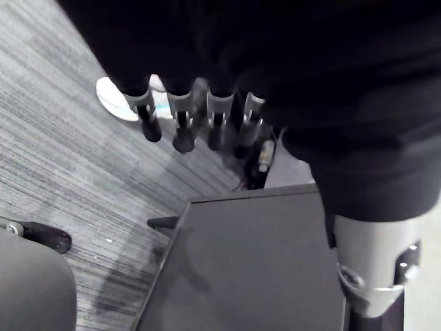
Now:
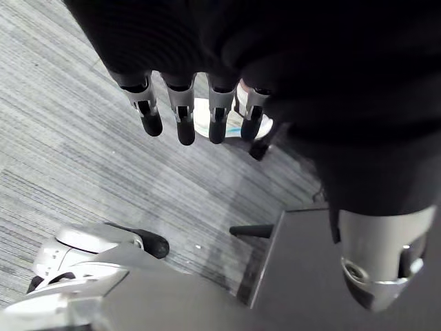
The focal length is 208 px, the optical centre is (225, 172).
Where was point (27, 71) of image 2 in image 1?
out of view
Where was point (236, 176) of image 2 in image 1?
[157, 167]
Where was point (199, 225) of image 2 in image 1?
[111, 217]
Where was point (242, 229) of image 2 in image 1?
[159, 221]
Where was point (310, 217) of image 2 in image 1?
[210, 206]
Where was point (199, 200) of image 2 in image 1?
[112, 190]
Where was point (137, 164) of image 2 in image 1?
[31, 146]
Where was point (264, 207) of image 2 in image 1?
[187, 199]
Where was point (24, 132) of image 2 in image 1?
out of view
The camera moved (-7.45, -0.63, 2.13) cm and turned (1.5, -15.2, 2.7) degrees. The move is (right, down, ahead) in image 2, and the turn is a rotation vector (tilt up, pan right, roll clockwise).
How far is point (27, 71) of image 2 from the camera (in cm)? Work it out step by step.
In image 1: out of view, so can't triangulate
Depth ≈ 50.6 cm
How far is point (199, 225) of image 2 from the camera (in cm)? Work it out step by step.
In image 1: (111, 217)
Lens distortion: small
Without the rotation = (111, 217) rotated by (-1.5, 15.2, -2.7) degrees = (177, 222)
Shift in x = 177 − 199 = -22 px
Pixels from centre = 177 − 225 = -48 px
Depth = (focal length × move right − pixels from centre × move ahead) / shift = (208 × (-7.45) − (-48) × 2.13) / (-22) = (-1549.6 − (-102.24)) / (-22) = -1447.36 / (-22) = 65.8 cm
